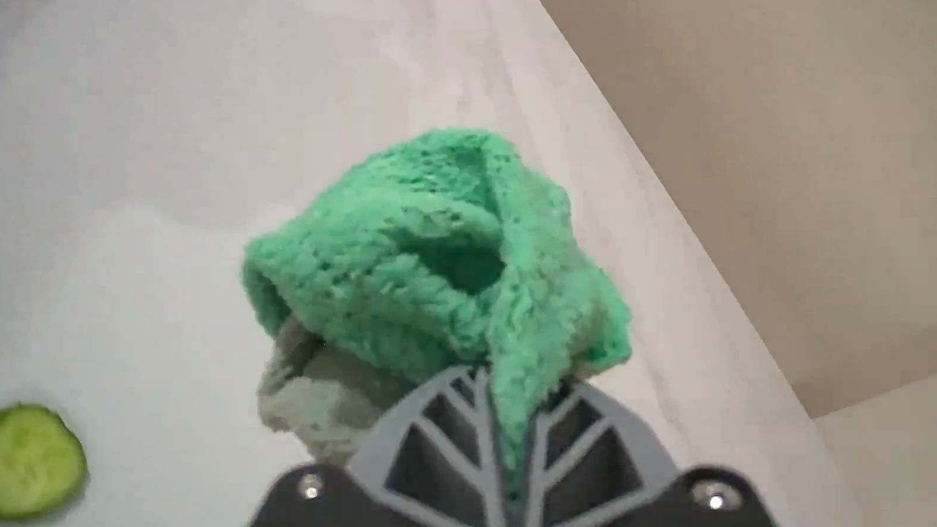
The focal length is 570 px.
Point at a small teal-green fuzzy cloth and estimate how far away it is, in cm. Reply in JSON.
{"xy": [430, 278], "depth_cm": 10.3}
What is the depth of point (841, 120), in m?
0.830
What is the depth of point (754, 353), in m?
0.719
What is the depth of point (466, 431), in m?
0.088
